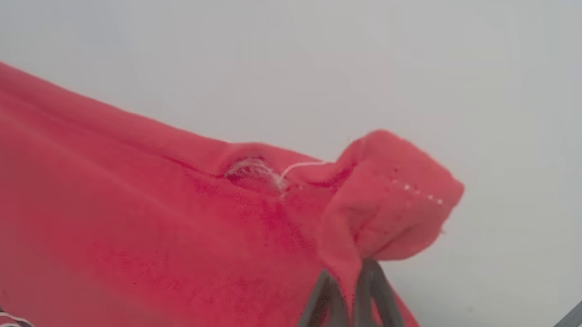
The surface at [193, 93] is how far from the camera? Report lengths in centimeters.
Maybe 48.5 cm.
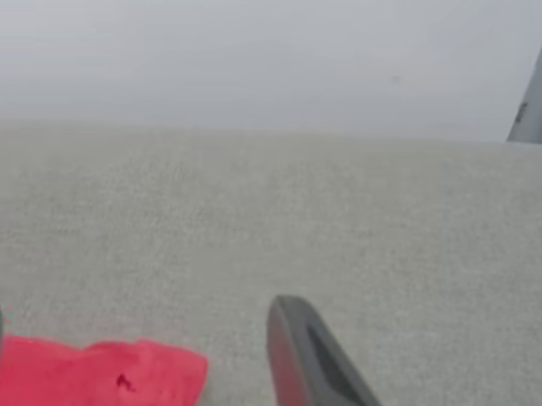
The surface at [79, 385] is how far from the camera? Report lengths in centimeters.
Maybe 24.7 cm.
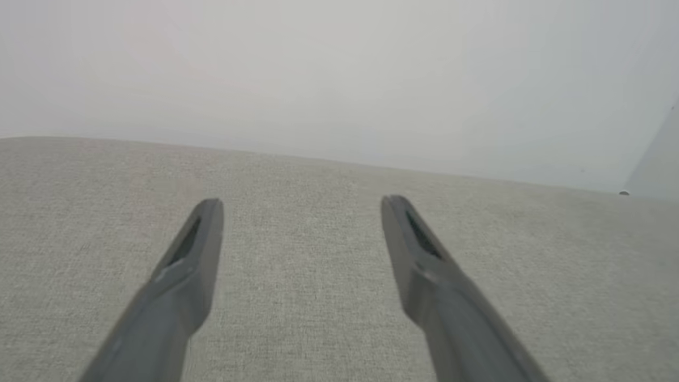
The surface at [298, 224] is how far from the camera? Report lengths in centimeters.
Maybe 32.7 cm.
